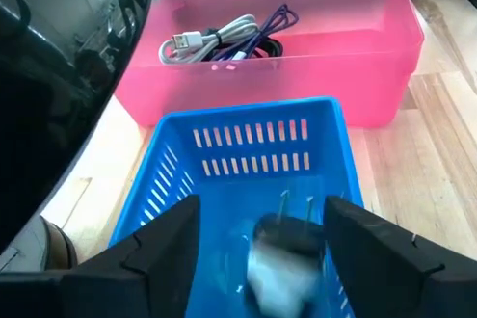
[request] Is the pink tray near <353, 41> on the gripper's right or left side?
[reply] That's right.
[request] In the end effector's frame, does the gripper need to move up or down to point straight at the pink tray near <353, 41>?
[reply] Move up.
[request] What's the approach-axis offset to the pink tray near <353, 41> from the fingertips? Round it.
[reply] 10 inches ahead.
